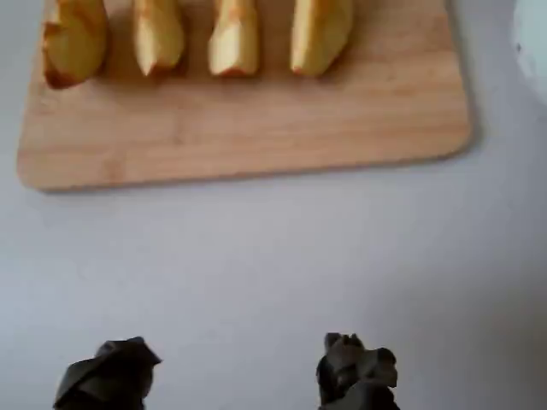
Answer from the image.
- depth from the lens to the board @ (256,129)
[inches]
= 7.4
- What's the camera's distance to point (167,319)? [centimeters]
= 16.4
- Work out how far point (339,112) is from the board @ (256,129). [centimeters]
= 5.3
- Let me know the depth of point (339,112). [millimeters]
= 186
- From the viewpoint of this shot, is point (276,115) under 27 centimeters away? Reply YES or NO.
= YES.
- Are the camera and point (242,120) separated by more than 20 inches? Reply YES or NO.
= NO.
